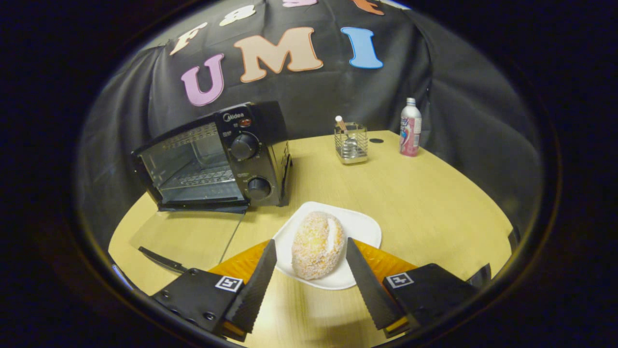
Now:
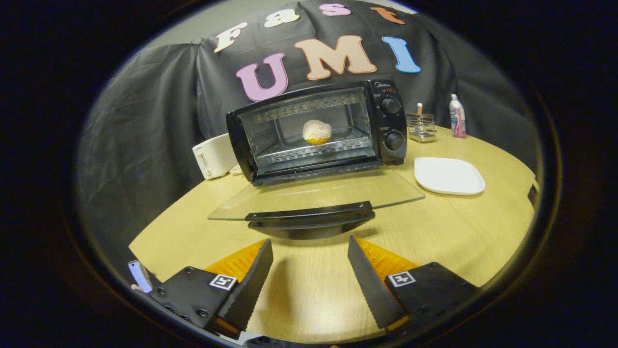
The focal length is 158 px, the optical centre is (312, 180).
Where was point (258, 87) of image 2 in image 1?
[198, 91]
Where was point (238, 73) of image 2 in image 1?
[183, 77]
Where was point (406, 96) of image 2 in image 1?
[358, 95]
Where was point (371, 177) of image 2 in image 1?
[240, 223]
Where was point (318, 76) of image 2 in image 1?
[252, 77]
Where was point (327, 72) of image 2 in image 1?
[263, 72]
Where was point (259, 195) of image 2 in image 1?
[166, 223]
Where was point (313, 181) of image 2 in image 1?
[199, 216]
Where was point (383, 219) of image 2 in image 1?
hidden
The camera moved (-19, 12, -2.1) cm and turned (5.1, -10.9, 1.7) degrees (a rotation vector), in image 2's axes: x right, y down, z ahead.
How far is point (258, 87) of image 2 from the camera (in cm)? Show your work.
Same point in image 1: (198, 91)
Lens distortion: too large to triangulate
Estimated depth ≈ 64.7 cm
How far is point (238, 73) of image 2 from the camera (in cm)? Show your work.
Same point in image 1: (183, 77)
Lens distortion: too large to triangulate
Estimated depth ≈ 60.5 cm
